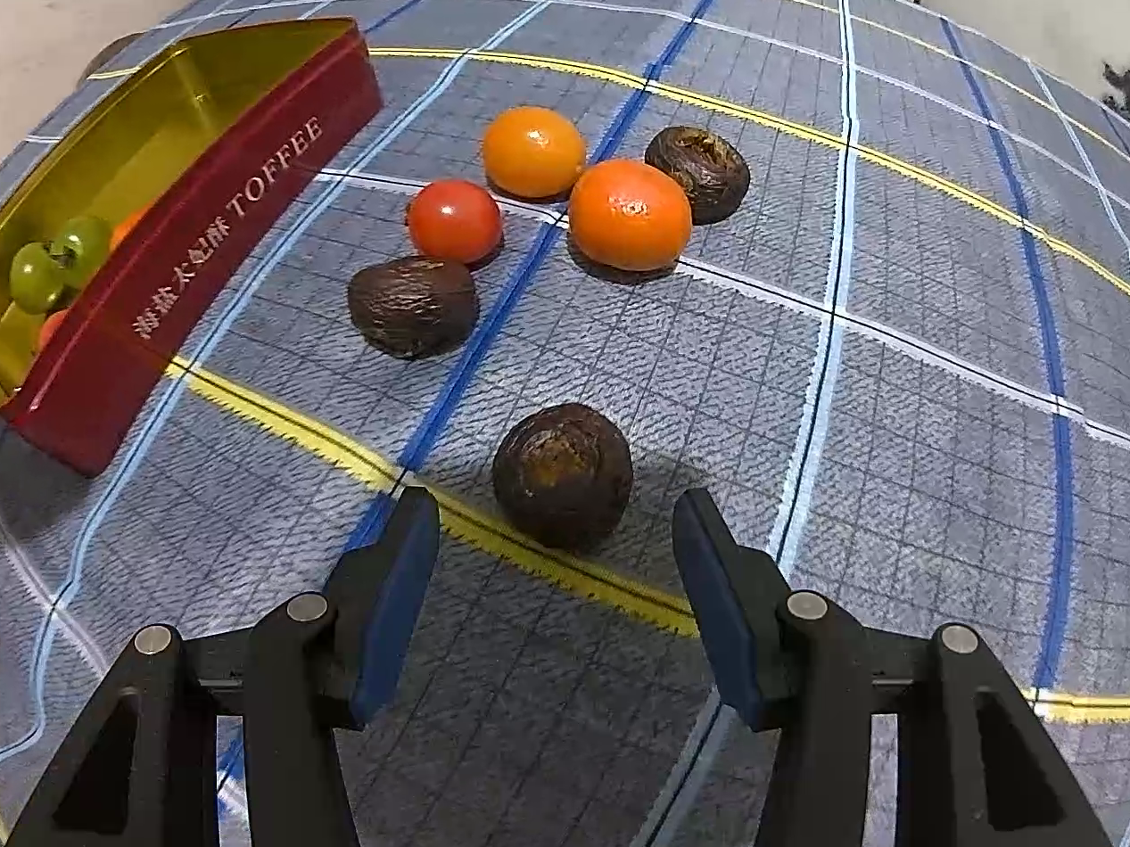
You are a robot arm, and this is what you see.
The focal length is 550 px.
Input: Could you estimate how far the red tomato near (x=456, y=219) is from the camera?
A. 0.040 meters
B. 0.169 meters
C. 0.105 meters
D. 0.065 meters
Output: B
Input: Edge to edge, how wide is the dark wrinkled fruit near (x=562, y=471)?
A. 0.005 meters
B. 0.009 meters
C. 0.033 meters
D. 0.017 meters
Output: C
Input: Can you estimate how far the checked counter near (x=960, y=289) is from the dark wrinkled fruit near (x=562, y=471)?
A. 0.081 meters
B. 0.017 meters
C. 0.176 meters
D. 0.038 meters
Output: C
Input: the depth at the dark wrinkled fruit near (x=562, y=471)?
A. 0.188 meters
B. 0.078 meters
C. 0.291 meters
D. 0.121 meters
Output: D
